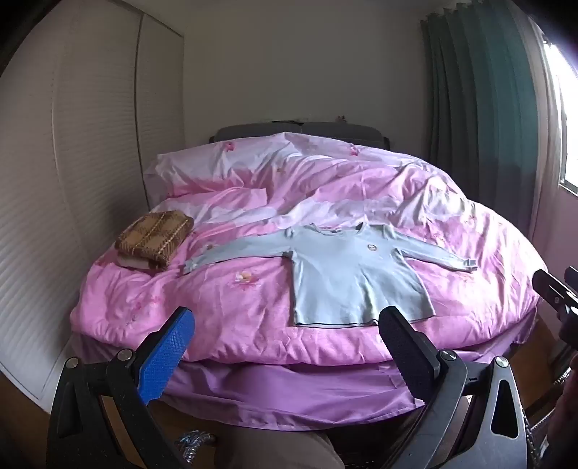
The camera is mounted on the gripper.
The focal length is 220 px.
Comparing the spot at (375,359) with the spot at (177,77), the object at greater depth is the spot at (177,77).
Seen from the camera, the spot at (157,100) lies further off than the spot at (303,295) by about 1.07 m.
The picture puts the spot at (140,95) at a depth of 1.24 m.
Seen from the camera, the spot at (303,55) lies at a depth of 1.78 m.
